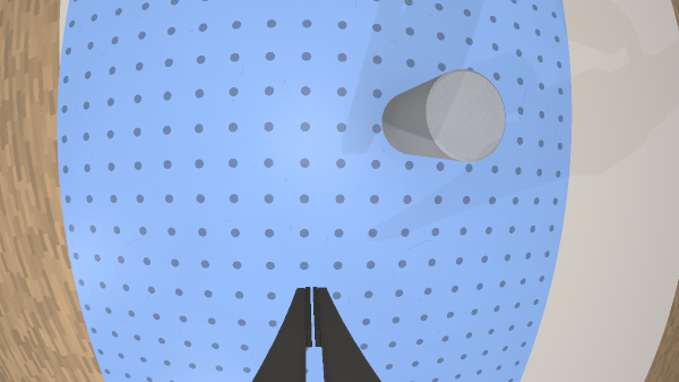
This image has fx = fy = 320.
The left-right offset of the cylinder with respect to the end effector is 4.2 centimeters to the right.
Point x=438, y=222 sits 7.7 centimeters from the gripper's fingertips.
With the gripper as reference, point x=70, y=0 sits to the left.
